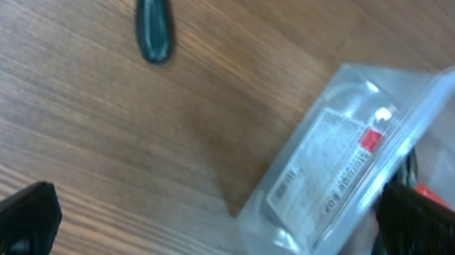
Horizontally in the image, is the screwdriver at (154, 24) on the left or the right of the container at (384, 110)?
left

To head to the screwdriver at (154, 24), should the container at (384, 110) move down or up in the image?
up

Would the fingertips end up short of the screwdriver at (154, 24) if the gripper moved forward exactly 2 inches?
yes

